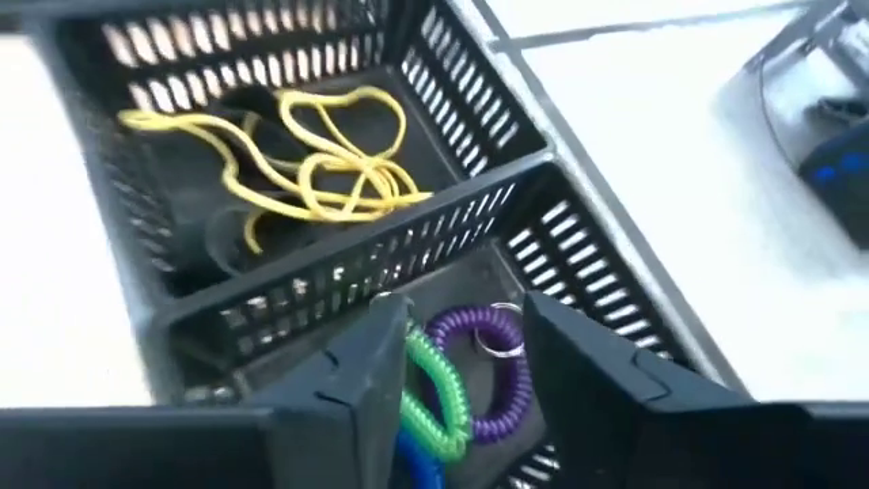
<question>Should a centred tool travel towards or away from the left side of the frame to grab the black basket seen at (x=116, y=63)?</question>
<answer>towards</answer>
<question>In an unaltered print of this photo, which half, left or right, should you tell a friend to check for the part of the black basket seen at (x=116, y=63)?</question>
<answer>left</answer>
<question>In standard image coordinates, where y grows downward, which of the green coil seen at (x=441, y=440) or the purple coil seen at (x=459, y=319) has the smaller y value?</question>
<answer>the purple coil</answer>
